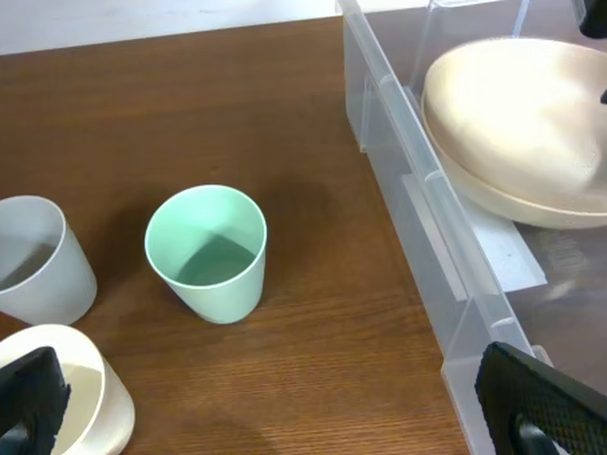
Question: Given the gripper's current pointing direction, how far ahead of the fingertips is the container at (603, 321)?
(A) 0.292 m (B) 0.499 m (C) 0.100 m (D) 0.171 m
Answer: D

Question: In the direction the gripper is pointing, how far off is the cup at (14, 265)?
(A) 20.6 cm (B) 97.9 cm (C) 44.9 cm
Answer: A

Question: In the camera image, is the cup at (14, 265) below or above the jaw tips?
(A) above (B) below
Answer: A

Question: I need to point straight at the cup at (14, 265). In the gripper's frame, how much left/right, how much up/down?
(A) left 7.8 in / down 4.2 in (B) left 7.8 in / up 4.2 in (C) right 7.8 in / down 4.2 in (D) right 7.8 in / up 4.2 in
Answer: A

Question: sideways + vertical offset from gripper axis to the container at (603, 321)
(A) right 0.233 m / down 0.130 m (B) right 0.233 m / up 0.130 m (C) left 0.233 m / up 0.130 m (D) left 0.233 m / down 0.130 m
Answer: A

